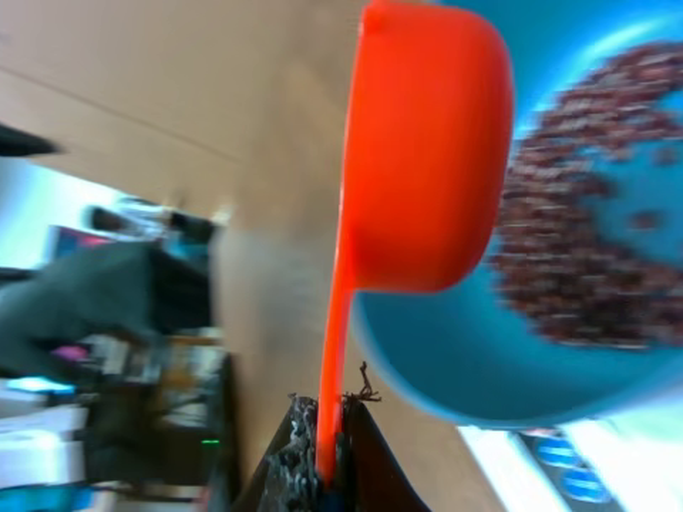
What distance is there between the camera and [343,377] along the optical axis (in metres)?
0.372

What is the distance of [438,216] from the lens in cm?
8.4

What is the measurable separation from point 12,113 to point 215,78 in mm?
345

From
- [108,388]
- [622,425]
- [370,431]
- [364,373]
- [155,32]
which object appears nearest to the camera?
[370,431]

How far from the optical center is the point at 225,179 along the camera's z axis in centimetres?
95.5

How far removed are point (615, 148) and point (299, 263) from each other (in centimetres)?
39.9

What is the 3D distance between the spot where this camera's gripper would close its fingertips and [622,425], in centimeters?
11.8

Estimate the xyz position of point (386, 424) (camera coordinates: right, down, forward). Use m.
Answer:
(0.030, 0.113, 0.310)

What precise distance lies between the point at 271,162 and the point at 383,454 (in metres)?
0.738

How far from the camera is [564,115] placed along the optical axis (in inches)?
7.25

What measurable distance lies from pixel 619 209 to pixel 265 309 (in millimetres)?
487

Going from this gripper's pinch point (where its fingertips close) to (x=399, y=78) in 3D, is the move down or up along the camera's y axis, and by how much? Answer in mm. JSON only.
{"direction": "up", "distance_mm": 67}

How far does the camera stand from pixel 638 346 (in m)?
0.139

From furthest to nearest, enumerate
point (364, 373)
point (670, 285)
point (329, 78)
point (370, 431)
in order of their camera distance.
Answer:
1. point (329, 78)
2. point (364, 373)
3. point (670, 285)
4. point (370, 431)

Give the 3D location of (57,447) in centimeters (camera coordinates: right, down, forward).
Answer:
(-27.4, 18.4, 44.1)

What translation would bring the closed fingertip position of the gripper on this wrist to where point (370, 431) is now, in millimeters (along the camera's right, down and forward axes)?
(5, -5, -18)

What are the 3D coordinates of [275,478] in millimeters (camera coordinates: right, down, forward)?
(-9, 30, 62)

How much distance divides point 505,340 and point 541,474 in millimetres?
61

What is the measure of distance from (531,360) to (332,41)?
1.989 ft

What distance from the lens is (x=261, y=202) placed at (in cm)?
75.9

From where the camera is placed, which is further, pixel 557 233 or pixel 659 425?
pixel 557 233

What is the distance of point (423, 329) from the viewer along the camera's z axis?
17.2 centimetres

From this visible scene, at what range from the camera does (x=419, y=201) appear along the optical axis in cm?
8.4

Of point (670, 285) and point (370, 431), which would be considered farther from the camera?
point (670, 285)

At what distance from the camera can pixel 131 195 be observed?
915 millimetres

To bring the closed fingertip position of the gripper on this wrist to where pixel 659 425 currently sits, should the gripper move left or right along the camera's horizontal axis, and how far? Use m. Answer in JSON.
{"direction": "right", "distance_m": 0.102}

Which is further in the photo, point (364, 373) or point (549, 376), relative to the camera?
point (364, 373)
